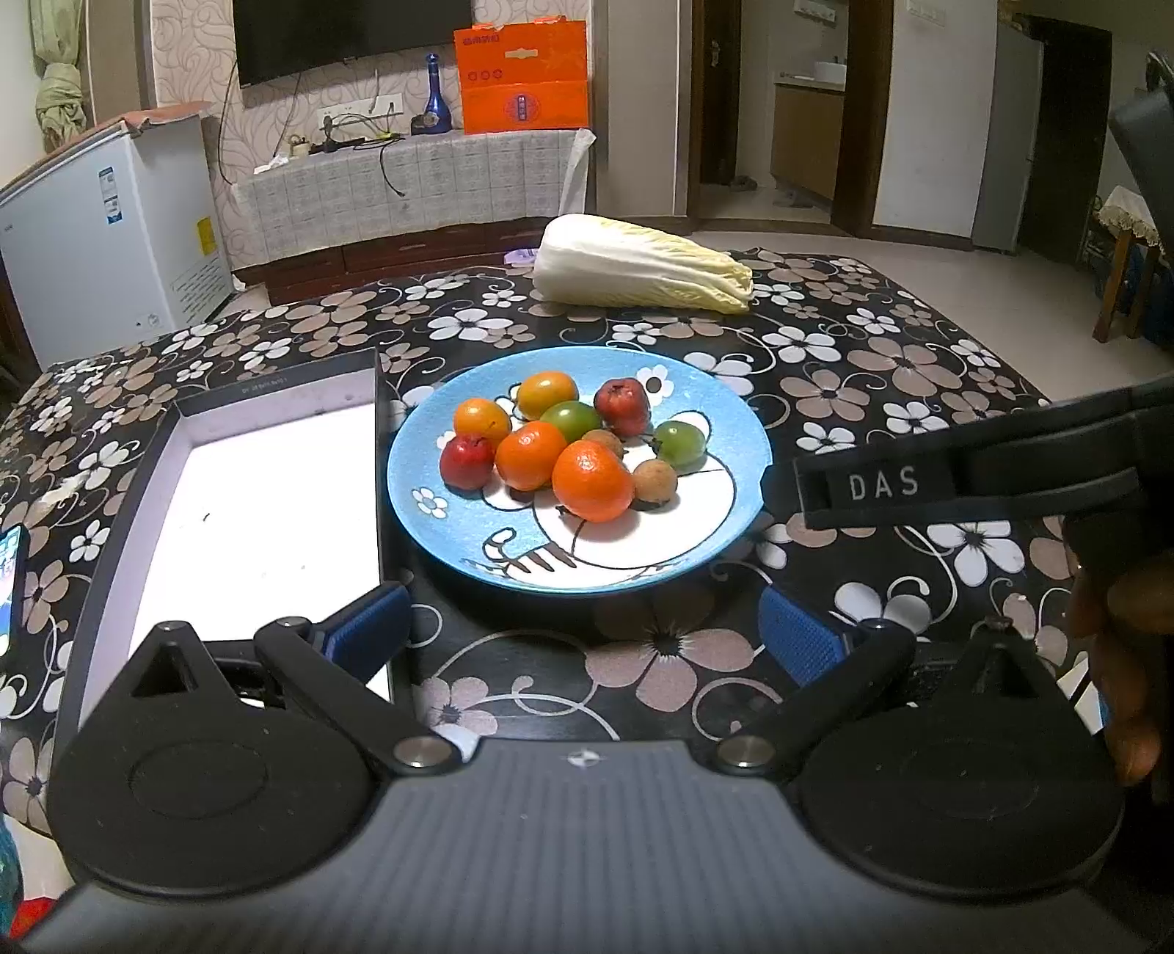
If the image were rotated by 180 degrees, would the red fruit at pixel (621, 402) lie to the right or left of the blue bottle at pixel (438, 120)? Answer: Left
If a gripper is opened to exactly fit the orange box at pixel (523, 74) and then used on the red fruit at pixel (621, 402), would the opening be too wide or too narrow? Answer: Too wide
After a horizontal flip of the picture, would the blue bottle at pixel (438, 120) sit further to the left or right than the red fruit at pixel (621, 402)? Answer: Right
